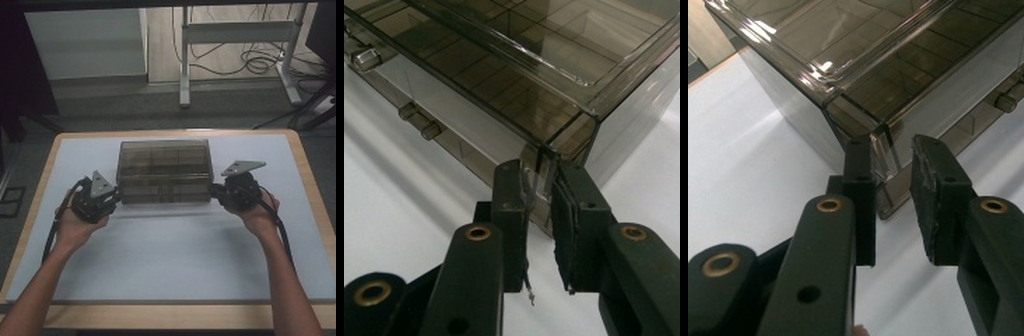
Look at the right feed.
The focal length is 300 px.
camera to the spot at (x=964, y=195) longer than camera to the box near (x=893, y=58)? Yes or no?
no
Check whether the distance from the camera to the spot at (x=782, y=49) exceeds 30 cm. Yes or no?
no
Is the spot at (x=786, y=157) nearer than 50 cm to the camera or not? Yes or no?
yes
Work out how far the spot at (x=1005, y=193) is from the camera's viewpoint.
17.5 cm
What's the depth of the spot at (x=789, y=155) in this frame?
23.7 cm
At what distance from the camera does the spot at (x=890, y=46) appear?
11.0 cm
